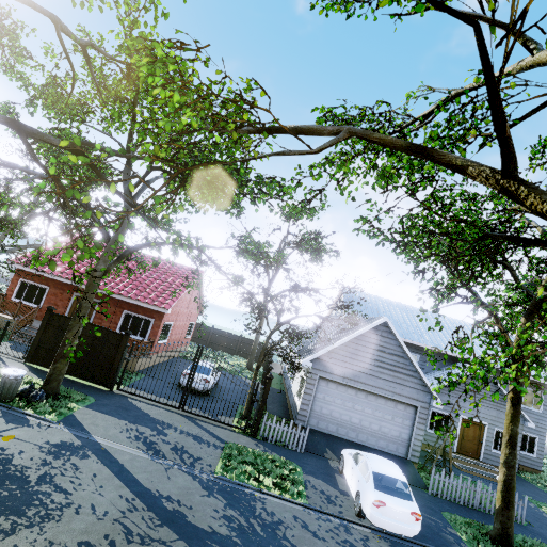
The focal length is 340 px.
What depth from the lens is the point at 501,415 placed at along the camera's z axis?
21.8m

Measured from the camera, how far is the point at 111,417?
41.5 feet

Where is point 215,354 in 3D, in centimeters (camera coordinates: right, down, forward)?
(-590, 817, 3531)

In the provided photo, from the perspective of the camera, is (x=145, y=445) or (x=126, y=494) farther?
(x=145, y=445)

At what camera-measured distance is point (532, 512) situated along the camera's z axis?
16.4 meters

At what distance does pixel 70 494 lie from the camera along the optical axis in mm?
8014

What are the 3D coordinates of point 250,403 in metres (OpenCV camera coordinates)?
(-1.16, 6.32, 17.08)

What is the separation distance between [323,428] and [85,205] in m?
15.0

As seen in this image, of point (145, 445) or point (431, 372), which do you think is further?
point (431, 372)

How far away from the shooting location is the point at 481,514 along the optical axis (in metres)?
14.4

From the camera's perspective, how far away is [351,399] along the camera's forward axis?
56.4 ft

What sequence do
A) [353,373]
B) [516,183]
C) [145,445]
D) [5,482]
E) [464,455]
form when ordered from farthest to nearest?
[464,455] → [353,373] → [145,445] → [5,482] → [516,183]

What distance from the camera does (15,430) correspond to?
996 centimetres

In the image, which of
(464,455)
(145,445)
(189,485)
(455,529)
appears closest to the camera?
(189,485)

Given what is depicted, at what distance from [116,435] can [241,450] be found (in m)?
4.55

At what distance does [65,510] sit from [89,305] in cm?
751

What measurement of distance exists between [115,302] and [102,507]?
1507cm

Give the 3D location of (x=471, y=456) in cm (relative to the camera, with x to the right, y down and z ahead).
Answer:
(1206, 1108, 2154)

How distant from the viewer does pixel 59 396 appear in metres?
12.6

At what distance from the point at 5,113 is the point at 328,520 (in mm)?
15603

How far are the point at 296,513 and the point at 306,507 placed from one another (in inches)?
25.4

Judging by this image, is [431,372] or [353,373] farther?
[431,372]

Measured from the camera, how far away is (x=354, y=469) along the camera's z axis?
12.4 m
